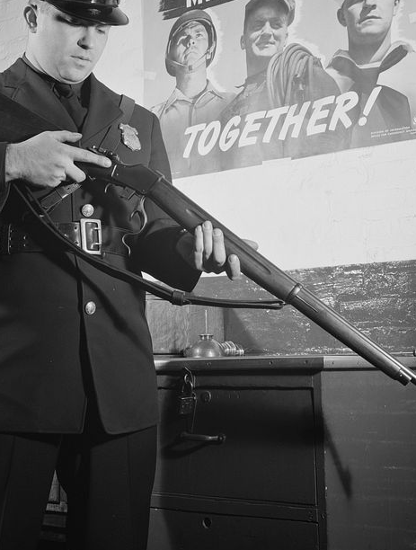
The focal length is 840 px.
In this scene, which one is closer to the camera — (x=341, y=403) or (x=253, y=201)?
(x=341, y=403)

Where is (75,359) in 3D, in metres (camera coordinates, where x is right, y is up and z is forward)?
(-0.31, -0.20, 2.01)

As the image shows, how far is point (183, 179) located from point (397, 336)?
740 mm

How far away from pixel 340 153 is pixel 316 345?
543 mm

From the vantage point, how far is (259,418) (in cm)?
205

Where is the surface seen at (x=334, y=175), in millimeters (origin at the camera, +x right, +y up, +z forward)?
(355, 278, 2356)

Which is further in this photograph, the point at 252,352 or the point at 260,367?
the point at 252,352

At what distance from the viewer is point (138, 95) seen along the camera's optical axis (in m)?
2.36

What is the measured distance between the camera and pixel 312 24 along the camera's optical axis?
7.67 feet

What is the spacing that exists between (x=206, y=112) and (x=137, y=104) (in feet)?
0.68

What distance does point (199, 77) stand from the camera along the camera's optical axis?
2404mm

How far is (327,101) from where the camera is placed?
233 centimetres

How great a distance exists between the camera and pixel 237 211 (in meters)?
2.40

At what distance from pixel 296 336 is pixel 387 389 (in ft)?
1.22

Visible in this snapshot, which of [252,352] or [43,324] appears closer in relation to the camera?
[43,324]

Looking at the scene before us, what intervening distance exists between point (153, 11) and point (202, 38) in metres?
0.16

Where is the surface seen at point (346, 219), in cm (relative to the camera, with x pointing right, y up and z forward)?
(39, 15, 236)

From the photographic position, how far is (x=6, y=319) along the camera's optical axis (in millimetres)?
2028

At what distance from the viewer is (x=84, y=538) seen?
1998 millimetres

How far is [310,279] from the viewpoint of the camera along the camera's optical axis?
2.38 meters

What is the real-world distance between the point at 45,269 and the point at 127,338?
0.26m
